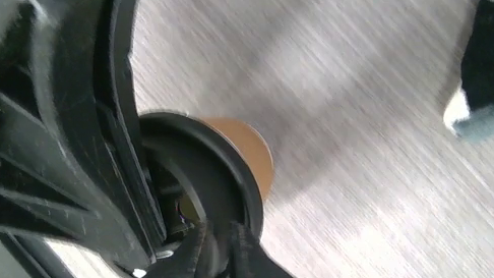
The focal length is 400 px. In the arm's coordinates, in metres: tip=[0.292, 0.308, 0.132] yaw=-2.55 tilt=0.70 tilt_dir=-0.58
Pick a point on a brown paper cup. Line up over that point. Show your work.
Brown paper cup: at (252, 148)
Going straight down, the gripper lands at: (220, 234)
Offset right in the picture ≈ -0.009 m, ignoring height (the point only appears right of the landing spot because of the viewpoint)
Offset up in the picture ≈ 0.021 m
Picture right, in the arm's axes = (cos(yaw), sin(yaw)) = (cos(-2.55), sin(-2.55)) = (-0.830, -0.558)
Picture up, in the arm's axes = (-sin(yaw), cos(yaw)) = (0.558, -0.830)
Move = offset right * picture right + offset up * picture up = -0.009 * (-0.830, -0.558) + 0.021 * (0.558, -0.830) = (0.019, -0.012) m
Target = tip + move = (0.292, 0.308) + (0.019, -0.012) = (0.311, 0.296) m
Length of the move = sqrt(0.019^2 + (-0.012)^2) = 0.022 m
Lined up already (within 0.02 m)? 0.022 >= 0.02, so no
